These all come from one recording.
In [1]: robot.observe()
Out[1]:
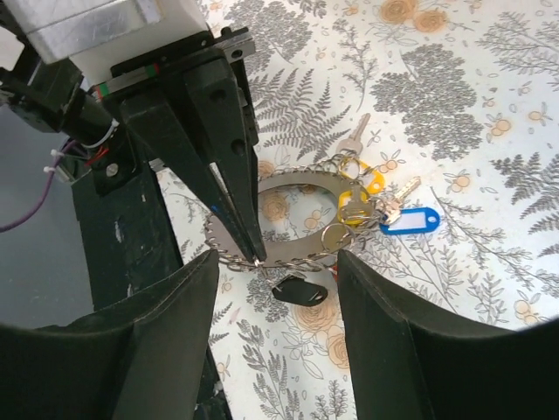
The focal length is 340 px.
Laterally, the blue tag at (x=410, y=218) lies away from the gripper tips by 0.112 metres right.
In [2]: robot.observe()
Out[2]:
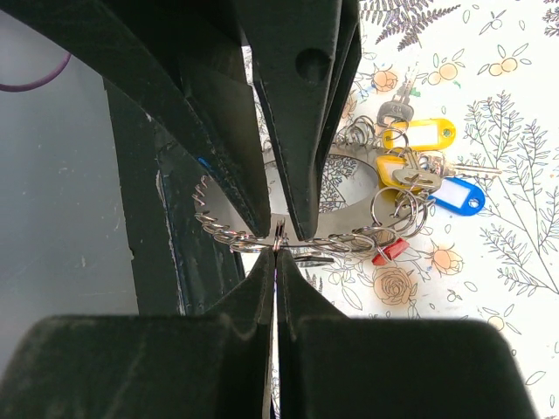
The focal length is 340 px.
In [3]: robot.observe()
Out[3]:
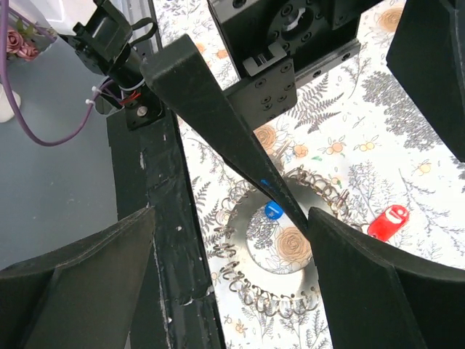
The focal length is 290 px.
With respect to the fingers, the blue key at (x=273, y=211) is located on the right.
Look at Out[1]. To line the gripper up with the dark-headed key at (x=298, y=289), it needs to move 0.017 metres right.
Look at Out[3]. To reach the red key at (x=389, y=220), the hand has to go right.
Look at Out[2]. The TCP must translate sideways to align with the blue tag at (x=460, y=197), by 0.122 metres right.
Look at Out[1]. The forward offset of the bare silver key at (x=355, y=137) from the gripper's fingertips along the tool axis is 0.193 metres.
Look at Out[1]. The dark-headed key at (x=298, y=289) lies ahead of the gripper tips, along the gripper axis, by 0.049 metres.
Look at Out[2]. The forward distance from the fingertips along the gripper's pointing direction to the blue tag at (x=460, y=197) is 0.074 metres.
